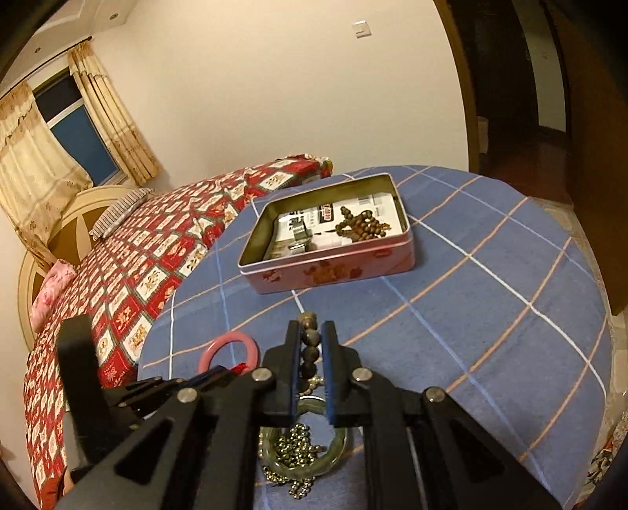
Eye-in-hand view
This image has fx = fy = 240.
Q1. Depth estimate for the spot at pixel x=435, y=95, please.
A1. Relative to the camera, the spot at pixel x=435, y=95 sits at a depth of 88.5 cm.

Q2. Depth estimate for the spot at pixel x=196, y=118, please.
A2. Relative to the camera, the spot at pixel x=196, y=118 sits at a depth of 171.4 cm.

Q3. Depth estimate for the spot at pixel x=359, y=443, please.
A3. Relative to the camera, the spot at pixel x=359, y=443 sits at a depth of 14.0 cm.

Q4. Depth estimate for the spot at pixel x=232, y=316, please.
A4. Relative to the camera, the spot at pixel x=232, y=316 sits at a depth of 28.8 cm.

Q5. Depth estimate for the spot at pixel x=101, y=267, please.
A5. Relative to the camera, the spot at pixel x=101, y=267 sits at a depth of 81.6 cm.

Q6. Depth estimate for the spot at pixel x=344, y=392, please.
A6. Relative to the camera, the spot at pixel x=344, y=392 sits at a depth of 7.1 cm.

